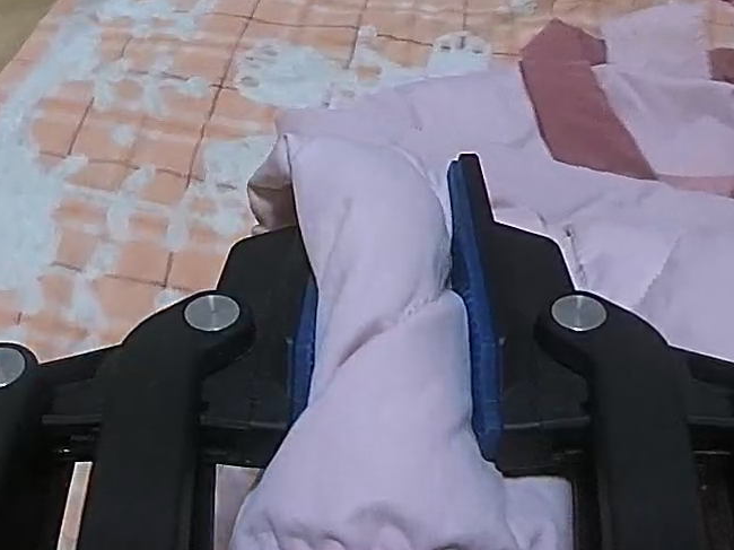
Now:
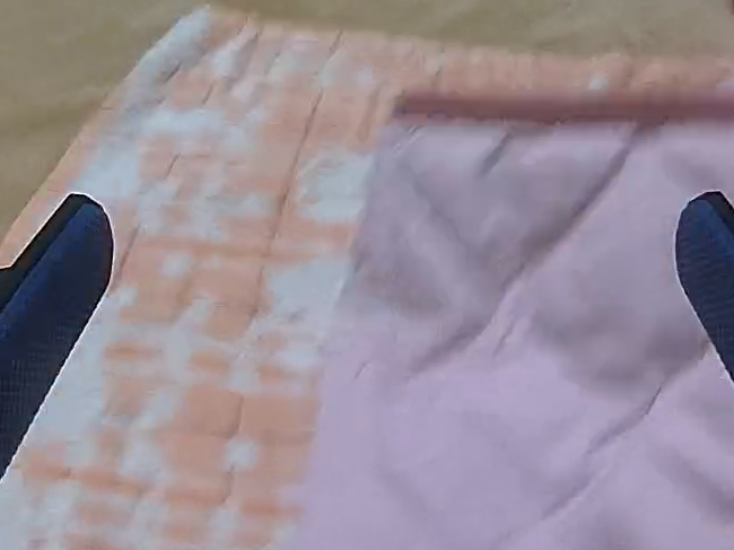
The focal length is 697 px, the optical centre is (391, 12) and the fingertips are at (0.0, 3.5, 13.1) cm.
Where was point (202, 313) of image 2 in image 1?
[144, 179]
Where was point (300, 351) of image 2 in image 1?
[228, 216]
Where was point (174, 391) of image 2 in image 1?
[115, 247]
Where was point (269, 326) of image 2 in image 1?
[202, 193]
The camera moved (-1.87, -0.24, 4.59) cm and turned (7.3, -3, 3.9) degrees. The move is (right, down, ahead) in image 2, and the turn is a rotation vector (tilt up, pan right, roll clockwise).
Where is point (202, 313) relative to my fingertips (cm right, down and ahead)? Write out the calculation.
Match in image 1: (144, 179)
Lens distortion: too large to triangulate
Depth ≈ 33.9 cm
Right of the camera ≈ -10.1 cm
Down from the camera ≈ 16.1 cm
From the fingertips = (right, down, depth) - fingertips = (-10.1, 16.1, 33.9) - (0.0, 3.5, 13.1) = (-10.1, 12.6, 20.8) cm
If I closed now, would that point be between the fingertips? no
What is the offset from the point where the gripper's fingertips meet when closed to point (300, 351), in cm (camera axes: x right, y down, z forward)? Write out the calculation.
Match in image 1: (228, 216)
Lens distortion: too large to triangulate
Depth ≈ 32.7 cm
Right of the camera ≈ -4.7 cm
Down from the camera ≈ 17.5 cm
From the fingertips = (right, down, depth) - fingertips = (-4.7, 17.5, 32.7) - (0.0, 3.5, 13.1) = (-4.7, 14.0, 19.6) cm
If I closed now, would that point be between the fingertips? no
